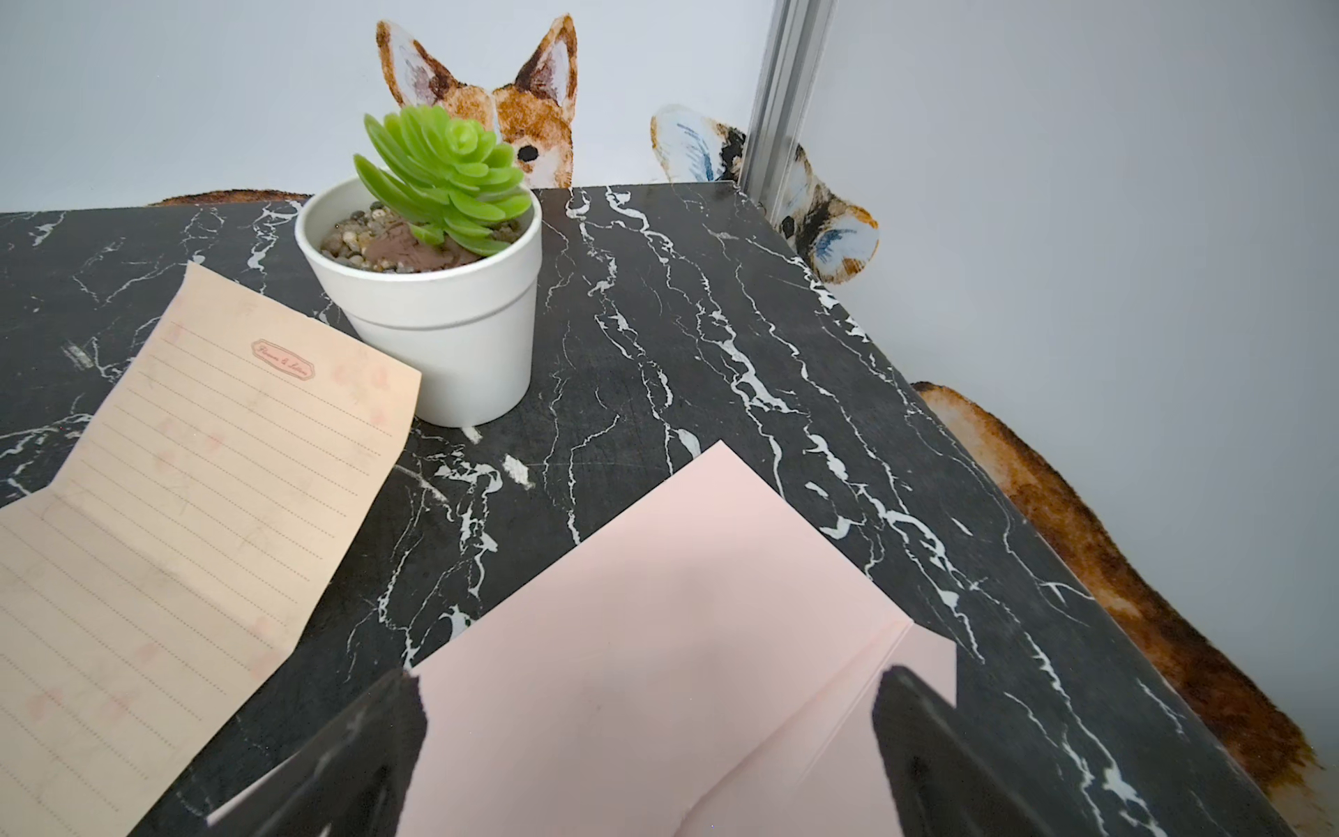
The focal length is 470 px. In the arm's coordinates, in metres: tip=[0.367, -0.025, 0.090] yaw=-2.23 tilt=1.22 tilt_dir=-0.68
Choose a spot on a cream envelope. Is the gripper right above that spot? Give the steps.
Cream envelope: pixel (653, 695)
Going straight down, the gripper lands at: (632, 766)
Error right in the picture ~ 0.007 m
Error up in the picture ~ 0.019 m
Picture right, in the arm's axes = (cos(yaw), sin(yaw)) = (cos(-2.23), sin(-2.23)) = (-0.612, -0.790)
Picture up, in the arm's axes = (-sin(yaw), cos(yaw)) = (0.790, -0.612)
Move = error right * picture right + error up * picture up = 0.007 * (-0.612, -0.790) + 0.019 * (0.790, -0.612) = (0.011, -0.017) m
Target = tip + move = (0.367, -0.025) + (0.011, -0.017) = (0.378, -0.042) m
Distance to move = sqrt(0.011**2 + (-0.017)**2) = 0.02025 m
Lined up (within 0.02 m)? 0.02025 >= 0.02, so no
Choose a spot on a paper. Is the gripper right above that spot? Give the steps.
Paper: pixel (169, 559)
Going straight down, the gripper lands at: (632, 766)
Error right in the picture ~ -0.178 m
Error up in the picture ~ 0.055 m
Picture right, in the arm's axes = (cos(yaw), sin(yaw)) = (cos(-2.23), sin(-2.23)) = (-0.612, -0.790)
Picture up, in the arm's axes = (-sin(yaw), cos(yaw)) = (0.790, -0.612)
Move = error right * picture right + error up * picture up = -0.178 * (-0.612, -0.790) + 0.055 * (0.790, -0.612) = (0.152, 0.107) m
Target = tip + move = (0.367, -0.025) + (0.152, 0.107) = (0.519, 0.082) m
Distance to move = sqrt(0.152**2 + 0.107**2) = 0.186 m
Lined up (within 0.02 m)? 0.186 >= 0.02, so no
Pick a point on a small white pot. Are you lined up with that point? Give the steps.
Small white pot: pixel (448, 321)
Going straight down, the gripper lands at: (632, 766)
Error right in the picture ~ -0.077 m
Error up in the picture ~ 0.117 m
Picture right, in the arm's axes = (cos(yaw), sin(yaw)) = (cos(-2.23), sin(-2.23)) = (-0.612, -0.790)
Picture up, in the arm's axes = (-sin(yaw), cos(yaw)) = (0.790, -0.612)
Move = error right * picture right + error up * picture up = -0.077 * (-0.612, -0.790) + 0.117 * (0.790, -0.612) = (0.140, -0.011) m
Target = tip + move = (0.367, -0.025) + (0.140, -0.011) = (0.507, -0.036) m
Distance to move = sqrt(0.140**2 + (-0.011)**2) = 0.140 m
Lined up (within 0.02 m)? 0.140 >= 0.02, so no
